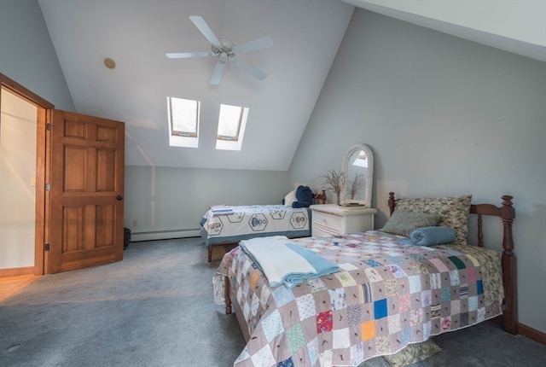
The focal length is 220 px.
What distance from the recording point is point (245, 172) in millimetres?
5277

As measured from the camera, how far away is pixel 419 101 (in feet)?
8.05

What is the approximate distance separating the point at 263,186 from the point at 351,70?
10.1ft

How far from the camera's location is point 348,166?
3400 millimetres

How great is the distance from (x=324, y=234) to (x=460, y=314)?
169 centimetres

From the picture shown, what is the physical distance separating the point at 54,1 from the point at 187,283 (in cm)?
374

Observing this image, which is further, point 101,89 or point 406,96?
point 101,89

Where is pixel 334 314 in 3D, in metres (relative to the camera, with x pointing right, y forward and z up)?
(0.32, 1.14, -0.68)

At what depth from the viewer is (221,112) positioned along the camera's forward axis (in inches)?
173

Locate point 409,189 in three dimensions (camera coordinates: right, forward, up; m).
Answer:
(1.58, 2.55, -0.07)

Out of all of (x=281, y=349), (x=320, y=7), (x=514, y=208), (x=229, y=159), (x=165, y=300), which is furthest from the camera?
(x=229, y=159)

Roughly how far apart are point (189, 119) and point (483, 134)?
14.6ft

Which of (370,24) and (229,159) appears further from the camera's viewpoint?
(229,159)

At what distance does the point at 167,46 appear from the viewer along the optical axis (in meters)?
3.18

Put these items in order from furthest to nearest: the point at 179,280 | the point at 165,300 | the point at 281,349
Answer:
the point at 179,280 > the point at 165,300 > the point at 281,349

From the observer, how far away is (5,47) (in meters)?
2.09

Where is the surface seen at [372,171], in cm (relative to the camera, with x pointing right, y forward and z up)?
(134, 299, 16)

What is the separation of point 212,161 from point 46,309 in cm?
335

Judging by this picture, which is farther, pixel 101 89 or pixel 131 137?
pixel 131 137

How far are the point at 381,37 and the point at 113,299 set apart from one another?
4379 millimetres

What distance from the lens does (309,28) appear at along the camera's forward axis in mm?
3383

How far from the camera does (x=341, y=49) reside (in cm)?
369

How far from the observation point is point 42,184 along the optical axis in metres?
2.78
